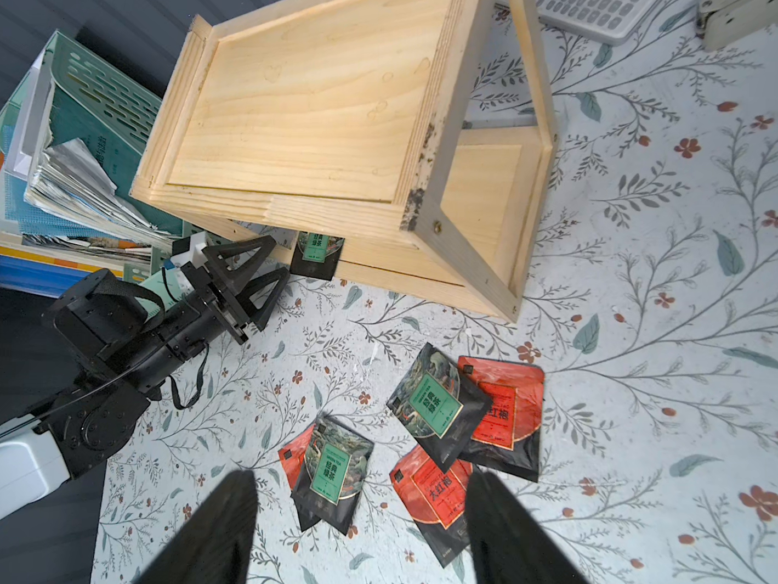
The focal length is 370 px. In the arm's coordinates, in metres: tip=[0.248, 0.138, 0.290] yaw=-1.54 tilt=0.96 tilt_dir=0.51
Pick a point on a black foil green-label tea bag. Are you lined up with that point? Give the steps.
Black foil green-label tea bag: at (440, 404)
Going straight down, the gripper lands at: (544, 446)
Gap right in the image: about -0.088 m
Gap up in the image: about 0.034 m
Image right, in the arm's axes = (cos(yaw), sin(yaw)) = (cos(-1.54), sin(-1.54)) = (0.031, -1.000)
Image up, in the arm's axes = (-sin(yaw), cos(yaw)) = (1.000, 0.031)
Move = gap right * image right + gap up * image up = -0.088 * (0.031, -1.000) + 0.034 * (1.000, 0.031) = (0.031, 0.089) m
New position = tip + move = (0.248, 0.138) + (0.031, 0.089) = (0.279, 0.227) m
Distance to move = sqrt(0.031^2 + 0.089^2) = 0.094 m
Lined up (within 0.02 m)? 0.094 >= 0.02, so no
